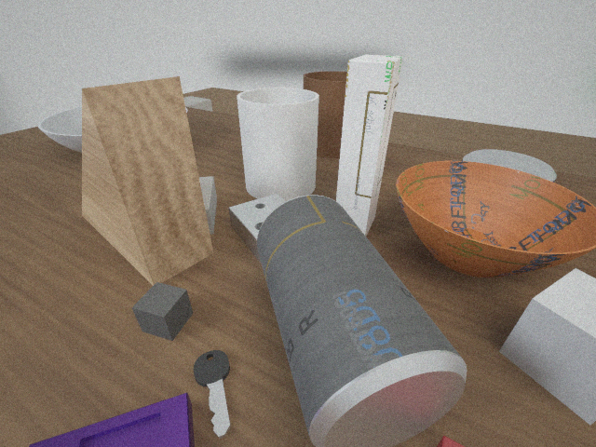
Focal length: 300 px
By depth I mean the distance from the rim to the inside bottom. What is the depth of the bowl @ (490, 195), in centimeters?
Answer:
5 cm
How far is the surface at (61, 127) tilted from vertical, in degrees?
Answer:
35 degrees
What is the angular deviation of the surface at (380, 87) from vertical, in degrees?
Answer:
0 degrees
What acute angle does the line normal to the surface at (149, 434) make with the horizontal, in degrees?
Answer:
90 degrees
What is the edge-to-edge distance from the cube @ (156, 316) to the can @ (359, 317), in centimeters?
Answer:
5 cm
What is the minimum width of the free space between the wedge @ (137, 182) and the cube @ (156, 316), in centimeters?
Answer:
2 cm
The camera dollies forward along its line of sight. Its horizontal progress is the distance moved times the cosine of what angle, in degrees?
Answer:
34 degrees
